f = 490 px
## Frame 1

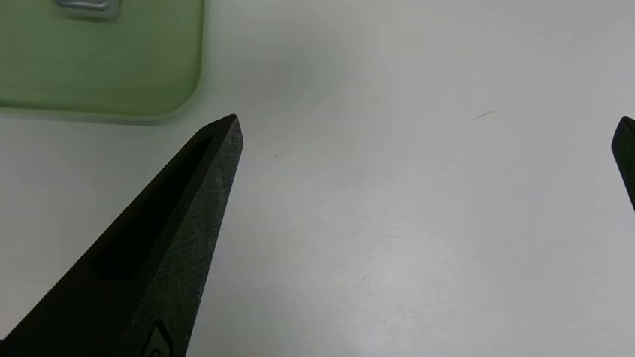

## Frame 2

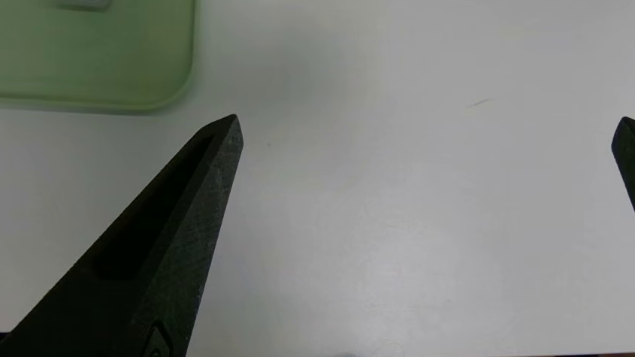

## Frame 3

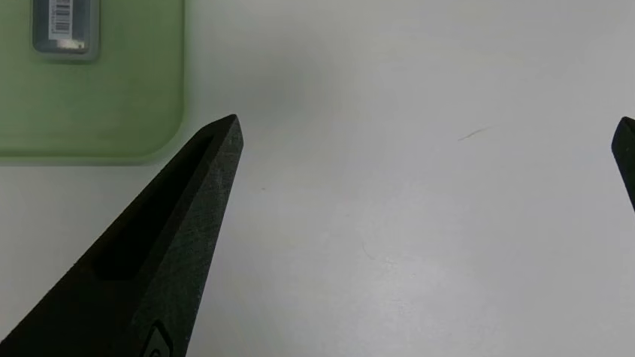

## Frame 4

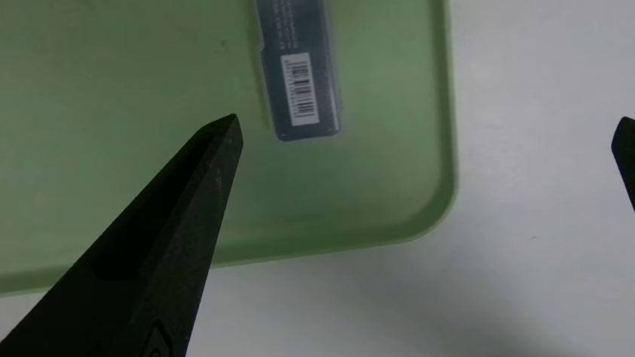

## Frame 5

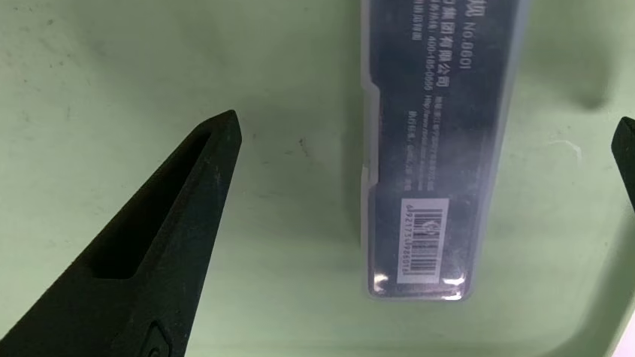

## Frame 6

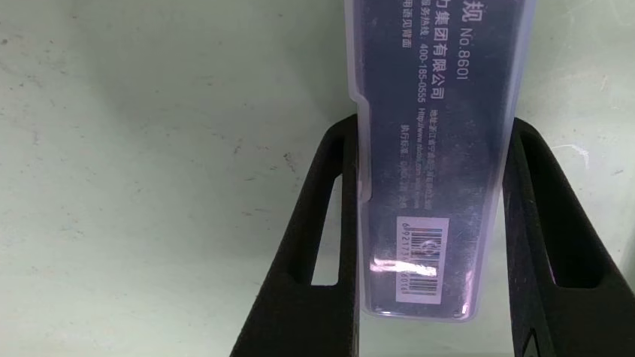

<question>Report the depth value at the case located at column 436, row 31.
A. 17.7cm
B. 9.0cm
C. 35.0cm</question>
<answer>B</answer>
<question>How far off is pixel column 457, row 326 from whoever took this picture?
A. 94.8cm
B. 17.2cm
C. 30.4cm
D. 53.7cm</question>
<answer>B</answer>
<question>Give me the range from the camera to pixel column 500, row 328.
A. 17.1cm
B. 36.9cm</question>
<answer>A</answer>
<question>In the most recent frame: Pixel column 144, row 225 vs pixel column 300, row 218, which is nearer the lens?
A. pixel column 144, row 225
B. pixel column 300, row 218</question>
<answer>B</answer>
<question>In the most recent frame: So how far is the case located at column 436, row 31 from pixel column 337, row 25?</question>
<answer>2.6cm</answer>
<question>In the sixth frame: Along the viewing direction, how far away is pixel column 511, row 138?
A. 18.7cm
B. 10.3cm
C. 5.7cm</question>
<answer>B</answer>
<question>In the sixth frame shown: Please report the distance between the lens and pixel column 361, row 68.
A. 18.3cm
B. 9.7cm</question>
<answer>B</answer>
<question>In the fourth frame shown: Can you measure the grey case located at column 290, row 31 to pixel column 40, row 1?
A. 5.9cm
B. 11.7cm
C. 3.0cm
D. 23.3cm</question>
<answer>B</answer>
